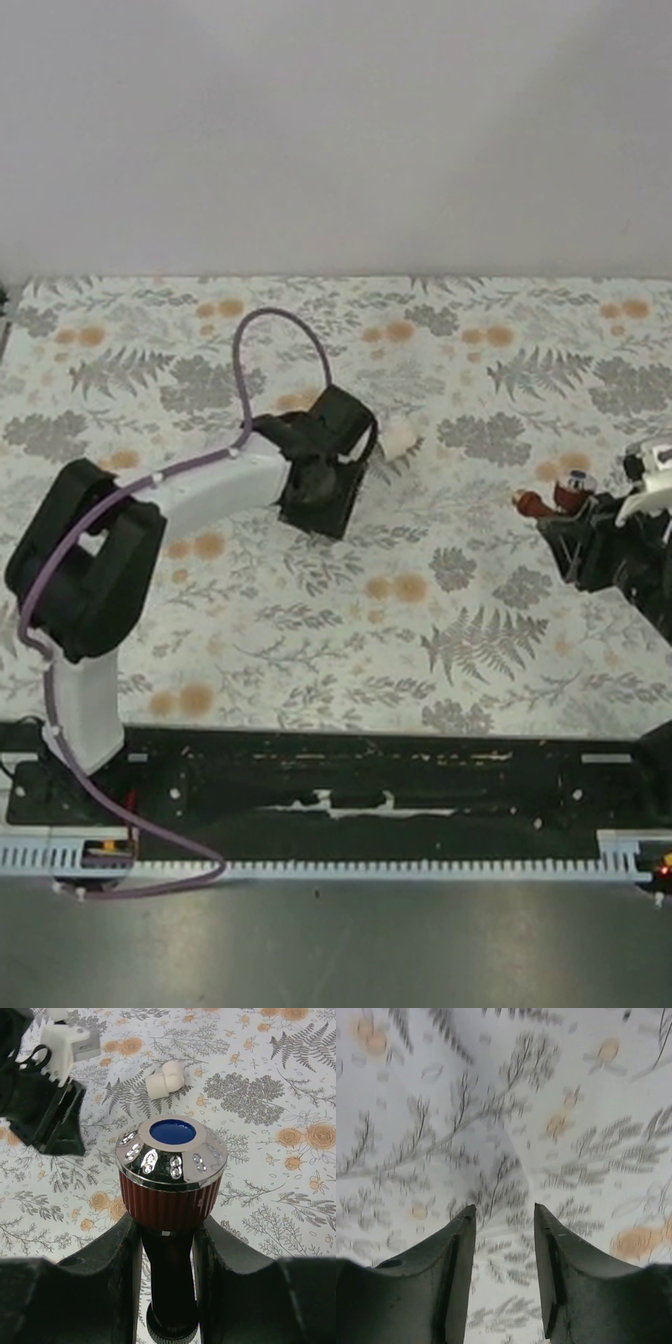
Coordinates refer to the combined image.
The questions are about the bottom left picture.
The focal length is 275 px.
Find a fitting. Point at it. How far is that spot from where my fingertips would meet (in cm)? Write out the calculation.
Where the fingertips would meet: pixel (167, 1209), depth ≈ 14.9 cm
Fitting: pixel (164, 1078), depth ≈ 43.5 cm
Forward = object depth - fingertip depth = 43.5 - 14.9 = 28.6 cm
Right of the fingertips ≈ -0.9 cm
Down from the fingertips ≈ -17.4 cm
Distance = √(forward² + right² + down²) = √(28.6² + (-0.9)² + (-17.4)²) = 33.5 cm
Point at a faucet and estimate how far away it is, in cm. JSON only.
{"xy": [171, 1165], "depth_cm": 8.4}
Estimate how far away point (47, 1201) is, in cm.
42.3
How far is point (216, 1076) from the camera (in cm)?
43.9
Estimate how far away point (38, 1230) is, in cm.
40.7
